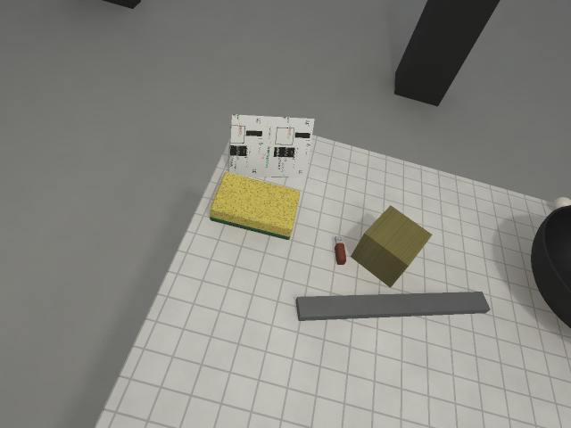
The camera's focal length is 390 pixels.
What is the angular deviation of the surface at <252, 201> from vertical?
About 90 deg.
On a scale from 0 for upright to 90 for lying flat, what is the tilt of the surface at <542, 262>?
About 10 deg.
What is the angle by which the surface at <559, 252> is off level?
About 37 deg.
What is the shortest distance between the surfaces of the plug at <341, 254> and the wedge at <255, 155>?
About 108mm.
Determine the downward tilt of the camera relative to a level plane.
About 50 deg.
